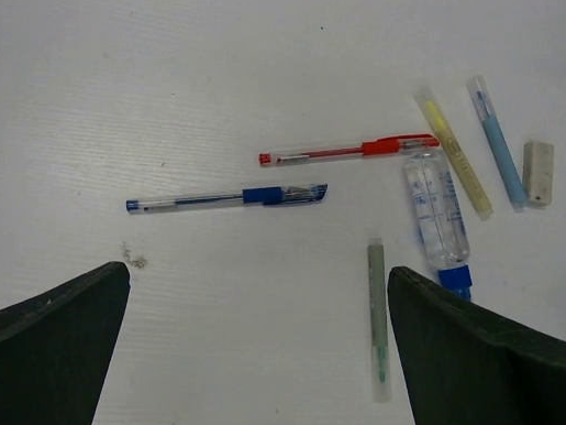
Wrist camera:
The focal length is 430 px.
To line the gripper up with the red pen at [406, 142], it needs to move 0.113 metres right.
The red pen at [406, 142] lies ahead of the gripper tips, along the gripper axis, by 0.190 metres.
To be in line with the yellow pen at [425, 100], the fingertips should slide 0.135 metres right.
Along the tool axis, the light blue pen at [477, 85] sits beyond the tool tip by 0.250 metres.
Measured sideways from the fingers, the position of the light blue pen at [477, 85] is 0.185 metres right.
Along where the gripper points, the separation between its tips and the yellow pen at [425, 100] is 0.230 metres.
